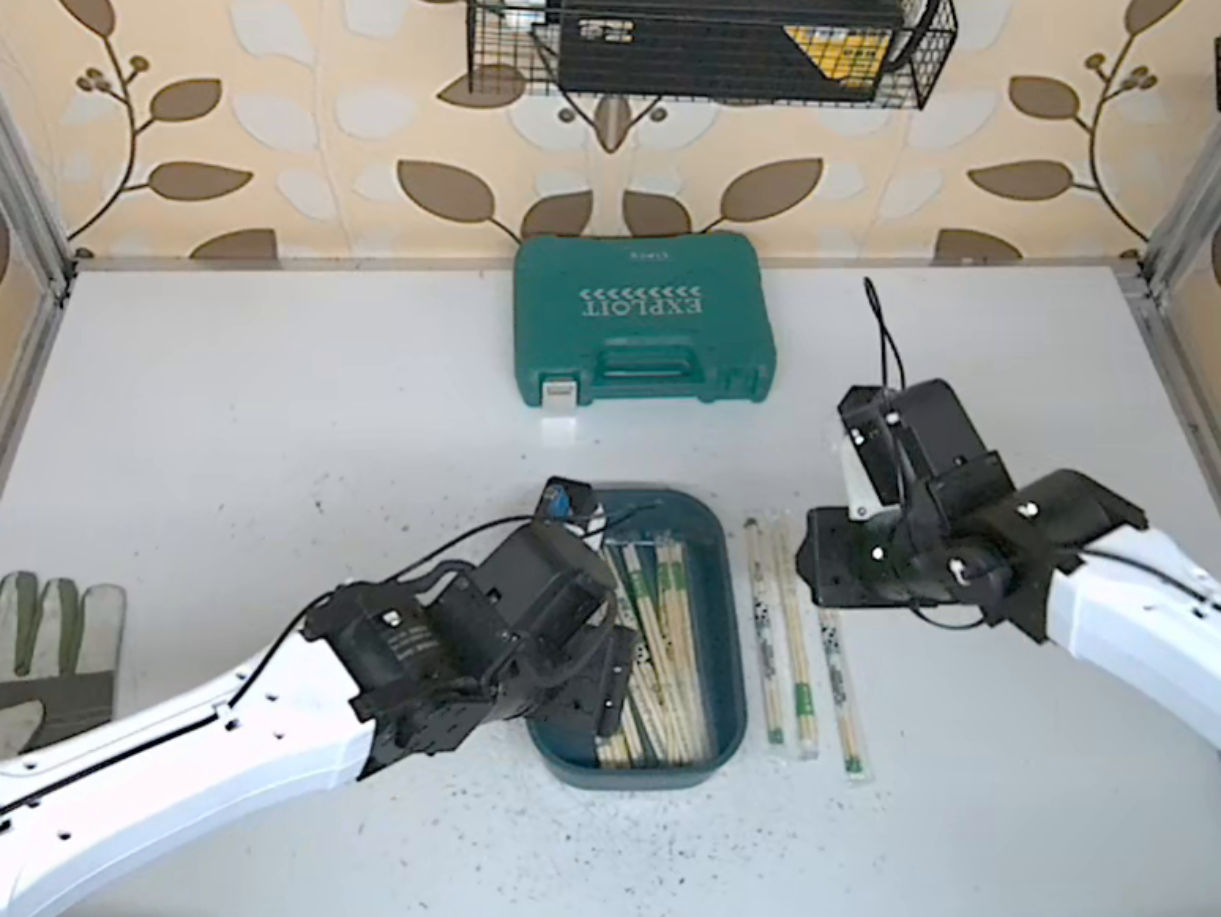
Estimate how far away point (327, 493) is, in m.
1.05
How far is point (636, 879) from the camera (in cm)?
84.2
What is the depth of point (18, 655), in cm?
94.4
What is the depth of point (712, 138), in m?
1.13
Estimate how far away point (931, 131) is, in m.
1.14
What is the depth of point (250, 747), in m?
0.50
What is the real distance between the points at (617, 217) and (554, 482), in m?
0.55
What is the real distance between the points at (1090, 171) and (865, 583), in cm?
65.3
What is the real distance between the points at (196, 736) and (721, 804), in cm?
50.8
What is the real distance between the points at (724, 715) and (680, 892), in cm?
13.2
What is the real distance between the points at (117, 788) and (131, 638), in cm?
53.3
